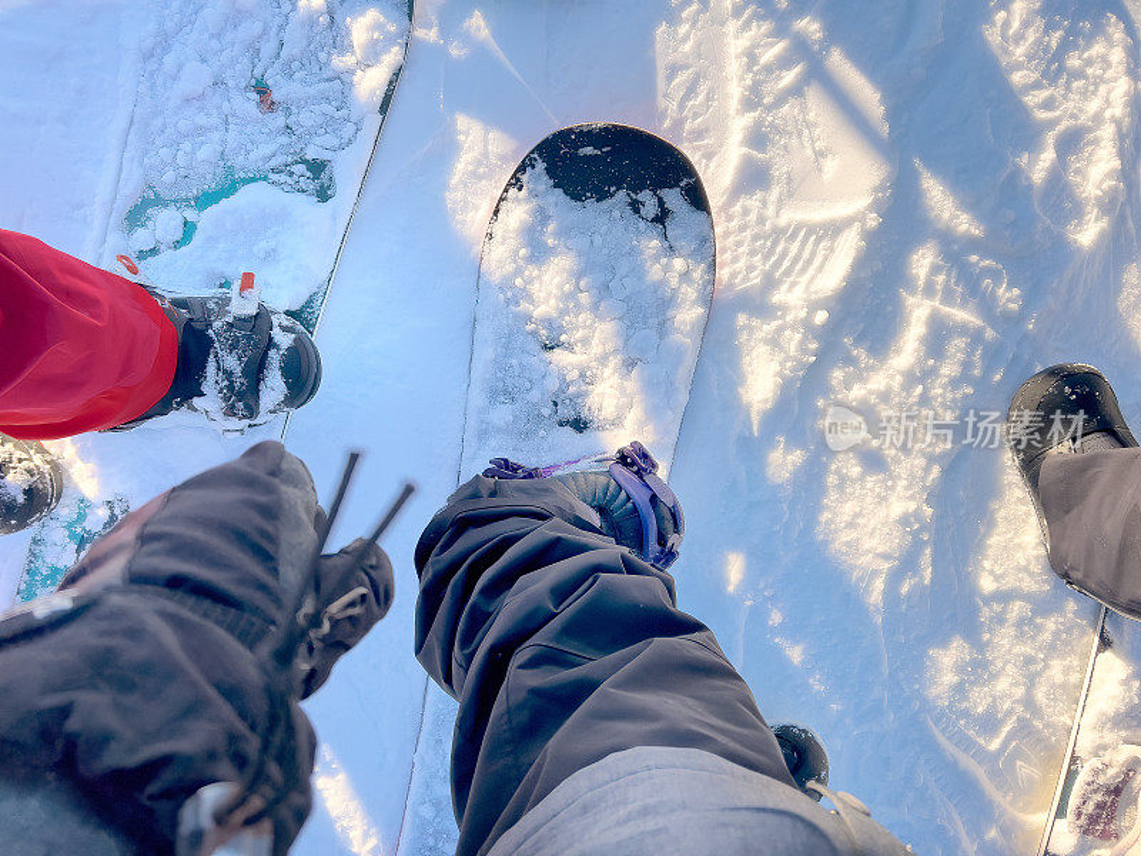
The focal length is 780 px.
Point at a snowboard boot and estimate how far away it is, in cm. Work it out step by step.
Position in the image: (236, 363)
Endpoints: (178, 358), (320, 367)
Apparent size = √((320 − 178)² + (367 − 358)²) = 142 px
Actual size ≈ 17.2 cm
Distance from the camera = focal length × actual size ÷ apparent size = 780 × 17.2 ÷ 142 = 94.5 cm
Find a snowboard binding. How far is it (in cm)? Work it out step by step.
Position in the image: (618, 498)
Endpoints: (492, 458), (685, 530)
Apparent size = √((685 − 492)² + (530 − 458)²) = 206 px
Actual size ≈ 24.7 cm
Distance from the camera = focal length × actual size ÷ apparent size = 780 × 24.7 ÷ 206 = 93.5 cm
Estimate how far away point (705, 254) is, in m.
1.00
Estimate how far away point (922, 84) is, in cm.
98.0
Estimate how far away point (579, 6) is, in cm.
102.3
